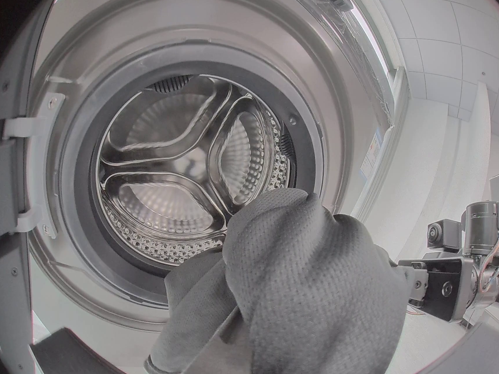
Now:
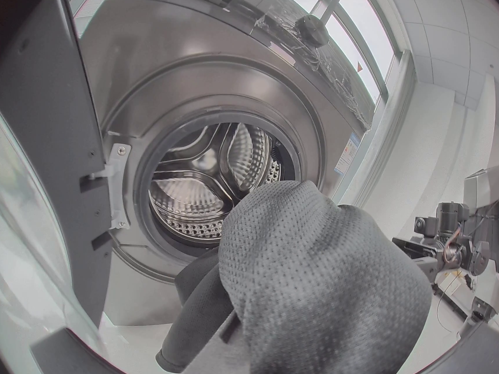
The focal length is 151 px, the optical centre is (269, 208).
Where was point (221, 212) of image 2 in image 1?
[210, 230]
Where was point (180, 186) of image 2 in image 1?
[159, 193]
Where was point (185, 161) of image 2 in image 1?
[166, 162]
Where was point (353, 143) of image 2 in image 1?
[377, 140]
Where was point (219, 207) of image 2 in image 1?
[208, 224]
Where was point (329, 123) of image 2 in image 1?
[356, 104]
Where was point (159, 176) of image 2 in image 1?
[133, 179]
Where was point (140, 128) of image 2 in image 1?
[81, 68]
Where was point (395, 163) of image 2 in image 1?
[394, 179]
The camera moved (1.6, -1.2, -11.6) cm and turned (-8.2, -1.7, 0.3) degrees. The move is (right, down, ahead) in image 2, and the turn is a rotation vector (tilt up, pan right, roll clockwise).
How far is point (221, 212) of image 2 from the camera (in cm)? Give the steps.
Match in image 1: (210, 230)
Lens distortion: small
Without the rotation = (210, 230) rotated by (8.2, 1.7, -0.3) degrees = (216, 208)
Disparity in x = 216 - 221 = -5 px, too small to triangulate
Depth ~ 61.2 cm
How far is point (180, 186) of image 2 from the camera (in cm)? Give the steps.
Match in image 1: (159, 193)
Lens distortion: too large to triangulate
Depth ~ 46.8 cm
